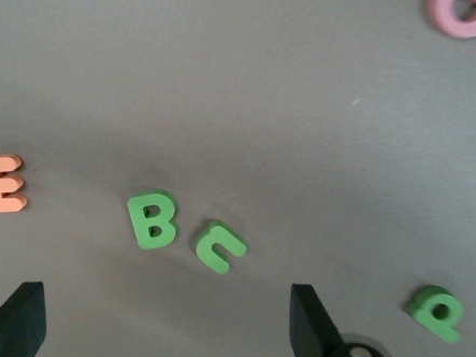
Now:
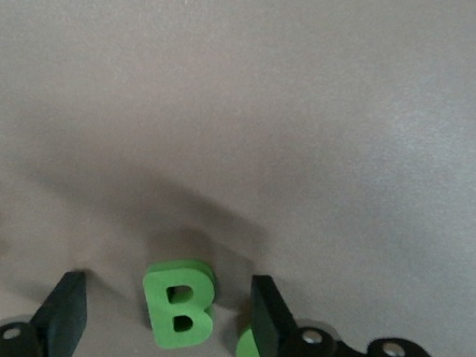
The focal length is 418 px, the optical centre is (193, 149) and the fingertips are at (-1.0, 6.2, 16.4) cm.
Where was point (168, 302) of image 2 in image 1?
[144, 217]
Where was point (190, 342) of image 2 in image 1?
[161, 244]
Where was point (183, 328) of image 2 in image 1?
[155, 234]
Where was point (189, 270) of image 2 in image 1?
[157, 195]
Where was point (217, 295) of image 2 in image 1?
[177, 211]
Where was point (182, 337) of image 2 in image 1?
[155, 240]
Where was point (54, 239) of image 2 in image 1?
[69, 181]
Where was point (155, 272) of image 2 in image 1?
[135, 197]
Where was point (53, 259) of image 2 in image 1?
[69, 195]
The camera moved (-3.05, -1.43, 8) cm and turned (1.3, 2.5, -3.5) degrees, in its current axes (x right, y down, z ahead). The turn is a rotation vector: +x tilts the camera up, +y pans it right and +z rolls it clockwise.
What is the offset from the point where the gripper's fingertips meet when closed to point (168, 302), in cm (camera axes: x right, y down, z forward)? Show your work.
Same point in image 1: (144, 217)
Lens distortion: small
With the camera's turn undone = (144, 217) rotated by (-1.3, -2.5, 3.5) degrees = (121, 224)
Disparity in y = 224 - 302 = -78 px
Pixels from centre = 224 - 149 = 75 px
Depth = (focal length · move down - pixels from centre · move ahead) / disparity = (418 · (-1.43) - 75 · 8) / (-78) = (-597.74 - 600) / (-78) = -1197.74 / (-78) = 15.4 cm
Right of the camera = (x - centre x) · depth / focal length = (168 - 193) · 15.4 / 418 = -0.9 cm
Down from the camera = (y - centre y) · depth / focal length = (302 - 149) · 15.4 / 418 = 5.6 cm
From the fingertips = (right, down, depth) - fingertips = (-0.9, 5.6, 15.4) - (-1.0, 6.2, 16.4) = (0.1, -0.6, -1.0) cm
Between the fingers? yes
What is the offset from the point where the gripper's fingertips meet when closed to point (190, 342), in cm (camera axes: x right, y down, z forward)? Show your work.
Same point in image 1: (161, 244)
Lens distortion: small
With the camera's turn undone = (161, 244) rotated by (-1.3, -2.5, 3.5) degrees = (136, 252)
Disparity in y = 252 - 342 = -90 px
Pixels from centre = 252 - 149 = 103 px
Depth = (focal length · move down - pixels from centre · move ahead) / disparity = (418 · (-1.43) - 103 · 8) / (-90) = (-597.74 - 824) / (-90) = -1421.74 / (-90) = 15.8 cm
Right of the camera = (x - centre x) · depth / focal length = (190 - 193) · 15.8 / 418 = -0.1 cm
Down from the camera = (y - centre y) · depth / focal length = (342 - 149) · 15.8 / 418 = 7.3 cm
From the fingertips = (right, down, depth) - fingertips = (-0.1, 7.3, 15.8) - (-1.0, 6.2, 16.4) = (0.9, 1.1, -0.6) cm
Between the fingers? maybe
